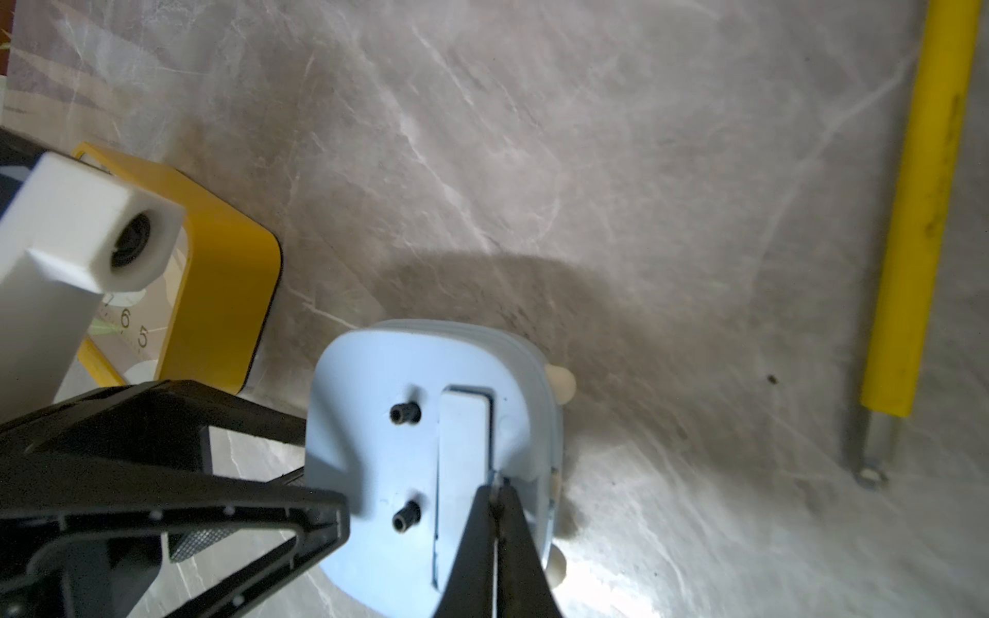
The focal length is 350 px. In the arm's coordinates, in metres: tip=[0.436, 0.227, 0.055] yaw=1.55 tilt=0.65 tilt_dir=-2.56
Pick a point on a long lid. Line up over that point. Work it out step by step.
Long lid: pixel (464, 455)
Spot straight below the gripper: (538, 454)
Offset right in the image ≈ -0.010 m
Offset up in the image ≈ 0.011 m
Image right, in the arm's axes = (cos(yaw), sin(yaw)) = (cos(1.55), sin(1.55)) = (0.021, 1.000)
Image up, in the arm's axes = (-sin(yaw), cos(yaw)) = (-1.000, 0.021)
Move = offset right × image right + offset up × image up = -0.010 × (0.021, 1.000) + 0.011 × (-1.000, 0.021) = (-0.011, -0.010) m
New position = tip + move = (0.436, 0.227) + (-0.011, -0.010) = (0.425, 0.217) m
Length of the move = √((-0.011)² + (-0.010)²) = 0.015 m
Already lined up (within 0.02 m)? 0.015 < 0.02, so yes
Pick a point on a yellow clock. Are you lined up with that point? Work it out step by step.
Yellow clock: pixel (213, 267)
Spot straight below the gripper: (538, 454)
Offset right in the image ≈ -0.150 m
Offset up in the image ≈ 0.071 m
Image right, in the arm's axes = (cos(yaw), sin(yaw)) = (cos(1.55), sin(1.55)) = (0.021, 1.000)
Image up, in the arm's axes = (-sin(yaw), cos(yaw)) = (-1.000, 0.021)
Move = offset right × image right + offset up × image up = -0.150 × (0.021, 1.000) + 0.071 × (-1.000, 0.021) = (-0.074, -0.149) m
New position = tip + move = (0.436, 0.227) + (-0.074, -0.149) = (0.362, 0.078) m
Length of the move = √((-0.074)² + (-0.149)²) = 0.166 m
Lined up (within 0.02 m)? 0.166 ≥ 0.02, so no
